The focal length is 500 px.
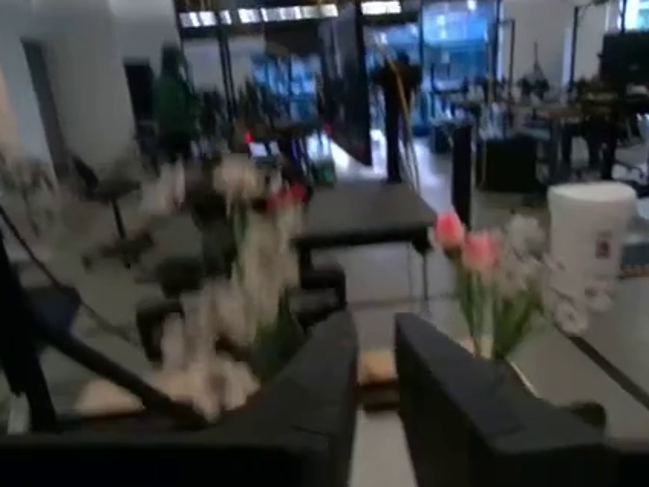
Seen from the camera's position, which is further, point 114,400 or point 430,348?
point 114,400

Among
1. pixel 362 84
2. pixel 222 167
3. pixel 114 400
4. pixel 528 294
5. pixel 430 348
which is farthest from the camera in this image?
pixel 362 84

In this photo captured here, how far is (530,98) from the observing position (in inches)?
208.03

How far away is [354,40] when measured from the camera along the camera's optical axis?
118.6 cm

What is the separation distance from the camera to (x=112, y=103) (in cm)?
554.1

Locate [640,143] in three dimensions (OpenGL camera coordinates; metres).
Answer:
(3.102, 0.983, -4.827)

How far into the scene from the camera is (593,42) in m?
5.204

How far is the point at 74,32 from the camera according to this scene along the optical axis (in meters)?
5.302

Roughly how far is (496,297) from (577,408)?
271mm

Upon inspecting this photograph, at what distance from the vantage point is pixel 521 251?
556mm

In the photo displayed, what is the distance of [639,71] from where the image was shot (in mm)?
4203

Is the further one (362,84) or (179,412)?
(362,84)

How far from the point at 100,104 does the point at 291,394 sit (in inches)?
243.68

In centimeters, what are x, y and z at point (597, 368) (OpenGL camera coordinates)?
(127.0, -58.0, -228.2)

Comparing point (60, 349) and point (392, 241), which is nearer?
point (60, 349)

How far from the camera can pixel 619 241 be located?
9.447 ft

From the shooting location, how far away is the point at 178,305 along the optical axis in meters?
0.446

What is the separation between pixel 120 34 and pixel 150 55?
0.370 meters

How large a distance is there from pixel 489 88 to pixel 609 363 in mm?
3907

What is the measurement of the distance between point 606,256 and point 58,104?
5492 millimetres

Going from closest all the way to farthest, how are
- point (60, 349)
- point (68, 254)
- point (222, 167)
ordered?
1. point (222, 167)
2. point (60, 349)
3. point (68, 254)

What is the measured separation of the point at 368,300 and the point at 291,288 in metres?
2.686

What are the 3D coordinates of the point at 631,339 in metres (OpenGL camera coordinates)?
(1.565, -0.488, -2.501)
